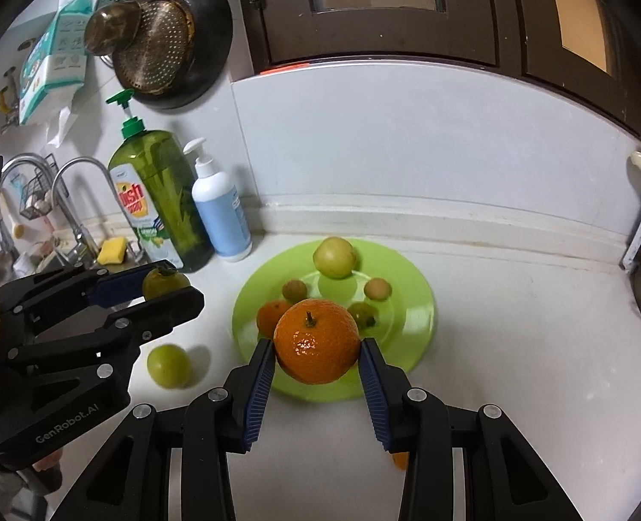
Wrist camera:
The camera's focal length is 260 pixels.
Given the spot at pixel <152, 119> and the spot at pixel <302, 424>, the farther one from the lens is the spot at pixel <152, 119>.
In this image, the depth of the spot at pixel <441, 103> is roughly 0.25 m.
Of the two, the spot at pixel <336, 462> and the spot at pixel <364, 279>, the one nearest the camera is the spot at pixel <336, 462>.
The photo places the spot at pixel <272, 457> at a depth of 0.18 m.
